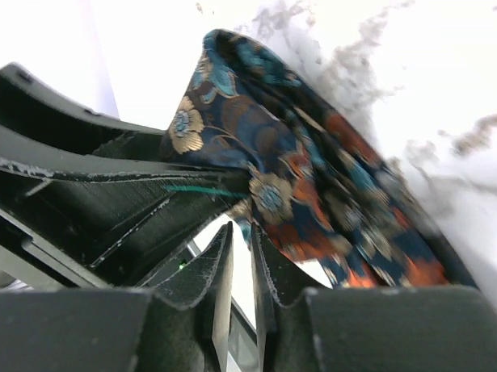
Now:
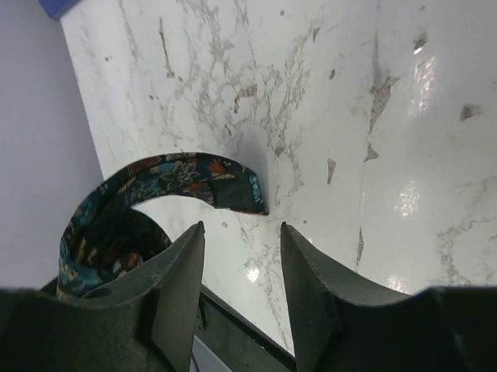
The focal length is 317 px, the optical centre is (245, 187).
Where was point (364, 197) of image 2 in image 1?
out of view
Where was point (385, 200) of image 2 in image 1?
out of view
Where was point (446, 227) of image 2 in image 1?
out of view
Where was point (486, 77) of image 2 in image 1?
out of view
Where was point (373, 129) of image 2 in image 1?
out of view
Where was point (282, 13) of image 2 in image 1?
out of view
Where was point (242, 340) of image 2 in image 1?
out of view
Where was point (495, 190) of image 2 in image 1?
out of view
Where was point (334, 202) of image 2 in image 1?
out of view
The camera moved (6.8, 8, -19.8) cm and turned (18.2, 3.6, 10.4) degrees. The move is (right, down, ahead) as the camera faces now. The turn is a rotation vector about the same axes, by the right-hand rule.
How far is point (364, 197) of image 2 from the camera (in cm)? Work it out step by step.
Same point in image 1: out of view, so can't triangulate
Depth ≈ 22.7 cm
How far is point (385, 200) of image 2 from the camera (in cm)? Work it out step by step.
Same point in image 1: out of view, so can't triangulate
Depth ≈ 21.6 cm
